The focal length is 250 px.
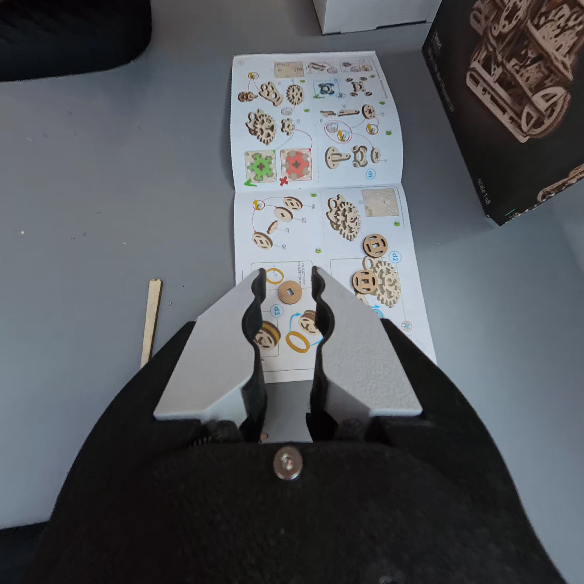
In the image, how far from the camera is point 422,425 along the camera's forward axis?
0.06 metres

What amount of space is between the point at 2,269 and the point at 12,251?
16 mm

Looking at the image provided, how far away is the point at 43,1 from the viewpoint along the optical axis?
226 millimetres

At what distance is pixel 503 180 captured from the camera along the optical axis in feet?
0.60

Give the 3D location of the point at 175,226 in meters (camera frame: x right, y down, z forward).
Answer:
(-0.095, -0.053, 0.200)

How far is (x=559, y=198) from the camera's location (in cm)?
20.8

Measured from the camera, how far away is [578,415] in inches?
6.60

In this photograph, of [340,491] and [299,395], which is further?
[299,395]

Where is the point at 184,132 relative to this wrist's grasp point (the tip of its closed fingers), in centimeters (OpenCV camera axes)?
(-9.6, -13.2, 6.9)

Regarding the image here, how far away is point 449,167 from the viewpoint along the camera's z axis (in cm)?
21.5

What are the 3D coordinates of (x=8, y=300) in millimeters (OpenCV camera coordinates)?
(-213, 6, 184)

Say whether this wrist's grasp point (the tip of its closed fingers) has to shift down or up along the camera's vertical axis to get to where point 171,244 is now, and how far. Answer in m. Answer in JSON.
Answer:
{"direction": "up", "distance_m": 0.025}

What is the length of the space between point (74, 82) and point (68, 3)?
68 mm

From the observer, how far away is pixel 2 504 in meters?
0.15

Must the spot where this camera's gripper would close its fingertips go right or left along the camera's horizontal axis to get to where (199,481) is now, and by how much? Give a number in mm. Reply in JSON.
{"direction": "left", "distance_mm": 16}

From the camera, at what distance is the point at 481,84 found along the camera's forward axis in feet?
0.61

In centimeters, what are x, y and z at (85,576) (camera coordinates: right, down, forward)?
(-3.2, 4.3, 3.7)

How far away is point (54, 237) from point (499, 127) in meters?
0.35

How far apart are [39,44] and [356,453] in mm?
389

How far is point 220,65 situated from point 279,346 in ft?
0.91

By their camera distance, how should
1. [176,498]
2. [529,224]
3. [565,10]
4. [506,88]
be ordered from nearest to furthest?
[176,498]
[565,10]
[506,88]
[529,224]

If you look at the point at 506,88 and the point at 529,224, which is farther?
the point at 529,224

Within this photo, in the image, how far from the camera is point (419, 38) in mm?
250

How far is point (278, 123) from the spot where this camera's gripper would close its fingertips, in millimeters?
139

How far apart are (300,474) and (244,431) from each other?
0.13 metres

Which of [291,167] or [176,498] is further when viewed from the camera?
[291,167]

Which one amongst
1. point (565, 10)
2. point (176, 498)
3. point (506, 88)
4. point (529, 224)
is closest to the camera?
point (176, 498)
